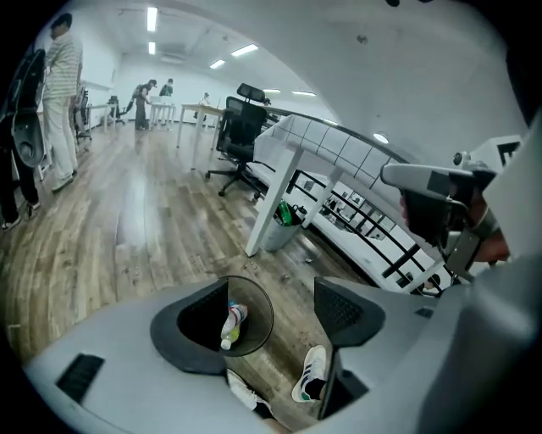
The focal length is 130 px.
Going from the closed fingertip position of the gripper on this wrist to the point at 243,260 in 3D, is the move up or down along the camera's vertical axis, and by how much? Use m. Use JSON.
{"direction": "down", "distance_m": 0.209}

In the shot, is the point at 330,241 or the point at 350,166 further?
the point at 330,241

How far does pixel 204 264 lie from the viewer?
0.627m

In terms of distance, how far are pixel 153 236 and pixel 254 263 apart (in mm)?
643

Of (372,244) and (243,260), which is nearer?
(243,260)

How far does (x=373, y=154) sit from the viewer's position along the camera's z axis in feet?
0.829

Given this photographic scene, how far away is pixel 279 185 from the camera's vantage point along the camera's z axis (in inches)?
19.93

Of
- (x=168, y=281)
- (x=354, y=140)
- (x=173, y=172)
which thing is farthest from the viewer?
(x=173, y=172)

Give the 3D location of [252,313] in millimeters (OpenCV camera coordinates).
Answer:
(-93, 458, 524)

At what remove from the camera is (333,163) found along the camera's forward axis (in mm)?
333

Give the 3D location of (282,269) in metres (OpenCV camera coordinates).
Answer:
(0.065, 0.337, 0.794)

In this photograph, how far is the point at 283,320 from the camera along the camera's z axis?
53.7 centimetres

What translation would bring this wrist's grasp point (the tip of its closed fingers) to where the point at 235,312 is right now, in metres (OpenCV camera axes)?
(-0.120, 0.240, 0.224)

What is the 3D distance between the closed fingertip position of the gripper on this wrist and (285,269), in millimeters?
750

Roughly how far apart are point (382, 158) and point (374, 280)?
3.948ft

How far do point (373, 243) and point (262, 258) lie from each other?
1113 millimetres

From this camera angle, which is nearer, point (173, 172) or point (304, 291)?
point (304, 291)

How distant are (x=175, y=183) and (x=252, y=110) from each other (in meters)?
1.213

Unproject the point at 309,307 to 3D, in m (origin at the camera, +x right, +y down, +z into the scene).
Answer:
(0.214, 0.521, 0.636)

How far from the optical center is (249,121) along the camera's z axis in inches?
51.49

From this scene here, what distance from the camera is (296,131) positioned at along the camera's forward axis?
1.260 ft

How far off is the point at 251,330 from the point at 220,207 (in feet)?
2.955

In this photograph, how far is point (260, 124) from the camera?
1385 mm

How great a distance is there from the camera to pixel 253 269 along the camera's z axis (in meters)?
0.718

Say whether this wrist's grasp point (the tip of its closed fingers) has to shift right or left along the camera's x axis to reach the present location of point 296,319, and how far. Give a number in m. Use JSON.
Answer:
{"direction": "right", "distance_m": 0.120}

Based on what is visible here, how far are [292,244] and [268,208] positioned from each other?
1.789 ft

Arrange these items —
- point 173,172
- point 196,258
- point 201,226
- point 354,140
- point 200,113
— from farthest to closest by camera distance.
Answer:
point 173,172
point 200,113
point 201,226
point 196,258
point 354,140
